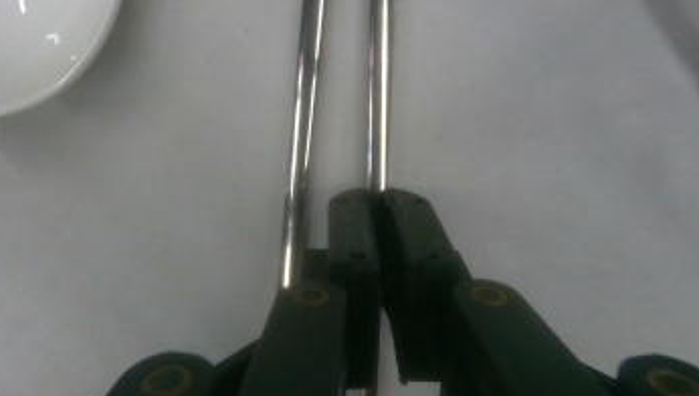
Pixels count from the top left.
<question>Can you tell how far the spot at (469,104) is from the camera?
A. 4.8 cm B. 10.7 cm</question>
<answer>B</answer>
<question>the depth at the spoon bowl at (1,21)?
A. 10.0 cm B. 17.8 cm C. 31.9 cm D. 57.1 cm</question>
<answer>A</answer>
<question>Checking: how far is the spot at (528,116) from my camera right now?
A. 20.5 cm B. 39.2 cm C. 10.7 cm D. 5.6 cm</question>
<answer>C</answer>
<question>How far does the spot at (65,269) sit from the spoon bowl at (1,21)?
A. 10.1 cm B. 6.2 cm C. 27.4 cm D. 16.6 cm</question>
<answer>B</answer>
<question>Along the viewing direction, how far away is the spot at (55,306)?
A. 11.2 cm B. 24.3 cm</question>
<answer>A</answer>
